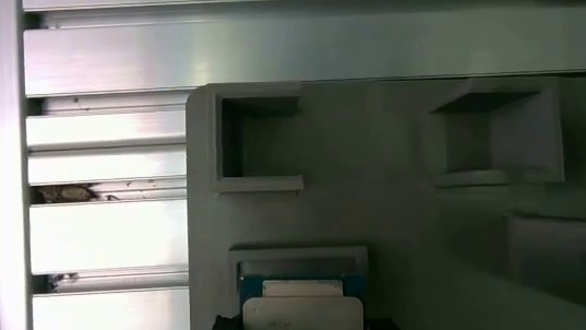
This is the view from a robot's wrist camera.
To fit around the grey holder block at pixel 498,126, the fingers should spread 4.9 cm.
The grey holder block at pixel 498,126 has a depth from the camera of 18.4 cm.
